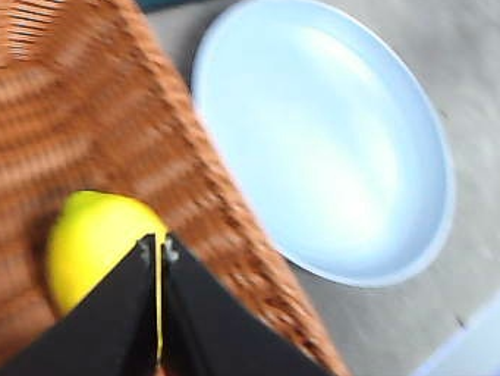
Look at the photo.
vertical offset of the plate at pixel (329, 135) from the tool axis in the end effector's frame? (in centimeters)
Down by 9.8 centimeters.
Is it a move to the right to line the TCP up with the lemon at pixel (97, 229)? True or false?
False.
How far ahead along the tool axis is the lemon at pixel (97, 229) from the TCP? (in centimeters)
Approximately 13.9 centimeters.
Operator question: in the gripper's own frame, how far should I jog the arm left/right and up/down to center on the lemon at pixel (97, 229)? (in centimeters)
Left by 2.7 centimeters and down by 7.4 centimeters.
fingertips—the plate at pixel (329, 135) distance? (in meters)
Approximately 0.346 meters.
